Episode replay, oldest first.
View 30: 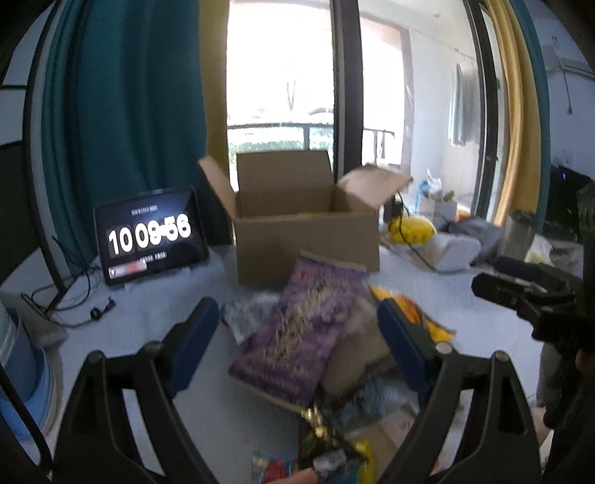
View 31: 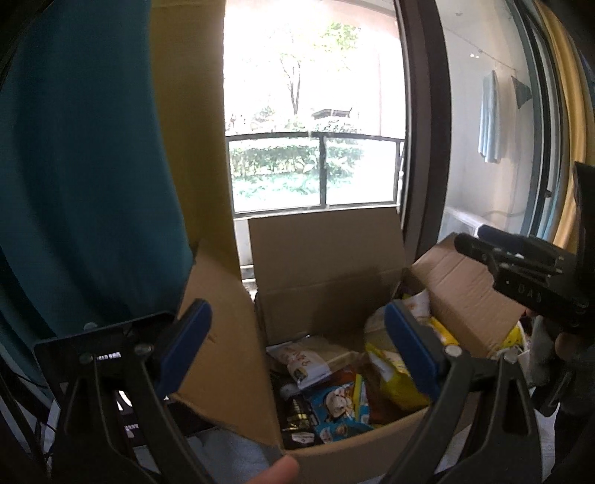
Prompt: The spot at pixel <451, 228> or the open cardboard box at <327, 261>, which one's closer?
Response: The open cardboard box at <327, 261>.

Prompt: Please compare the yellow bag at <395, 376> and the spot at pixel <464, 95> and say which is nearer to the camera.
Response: The yellow bag at <395, 376>.

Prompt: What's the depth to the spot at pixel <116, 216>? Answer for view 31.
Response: 14.9 cm.

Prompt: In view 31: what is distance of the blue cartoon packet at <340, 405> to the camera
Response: 21.5 cm.

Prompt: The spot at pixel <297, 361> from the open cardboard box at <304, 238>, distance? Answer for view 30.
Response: 22.0 cm.

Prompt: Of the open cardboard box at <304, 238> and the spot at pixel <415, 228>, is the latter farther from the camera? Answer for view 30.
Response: Yep.

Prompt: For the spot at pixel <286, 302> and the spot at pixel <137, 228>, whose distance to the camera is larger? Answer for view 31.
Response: The spot at pixel <286, 302>.

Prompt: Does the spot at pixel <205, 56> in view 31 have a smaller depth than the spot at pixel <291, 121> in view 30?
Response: Yep.

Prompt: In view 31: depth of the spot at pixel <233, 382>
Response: 15.1 cm.

